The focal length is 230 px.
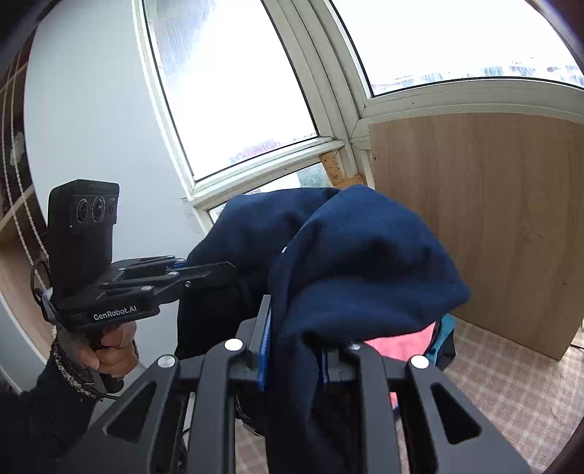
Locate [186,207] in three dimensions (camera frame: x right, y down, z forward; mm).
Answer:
(-203, -70, 397)

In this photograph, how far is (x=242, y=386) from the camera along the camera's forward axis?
0.067 meters

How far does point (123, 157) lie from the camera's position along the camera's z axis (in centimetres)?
31.7

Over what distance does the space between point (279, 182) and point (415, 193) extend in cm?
29.8

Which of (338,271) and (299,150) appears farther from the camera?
(299,150)

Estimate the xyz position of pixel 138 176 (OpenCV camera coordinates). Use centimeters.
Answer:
(-29.2, -12.8, 34.3)

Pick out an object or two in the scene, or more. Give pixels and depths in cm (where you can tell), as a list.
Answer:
- checked bed cover (511, 387)
- blue garment (444, 339): 29.5 cm
- pink garment (402, 343)

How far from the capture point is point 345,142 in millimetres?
528

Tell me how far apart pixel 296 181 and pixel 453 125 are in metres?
0.373

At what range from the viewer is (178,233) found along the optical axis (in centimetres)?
39.8

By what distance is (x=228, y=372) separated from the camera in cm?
6.7

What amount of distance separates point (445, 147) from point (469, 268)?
0.226 m

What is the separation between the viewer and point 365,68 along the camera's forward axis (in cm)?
40.4

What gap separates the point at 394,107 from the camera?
379mm

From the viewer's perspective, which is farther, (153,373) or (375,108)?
(375,108)

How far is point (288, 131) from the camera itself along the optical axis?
0.537m

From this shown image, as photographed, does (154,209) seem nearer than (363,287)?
No

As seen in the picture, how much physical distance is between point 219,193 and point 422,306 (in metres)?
0.407
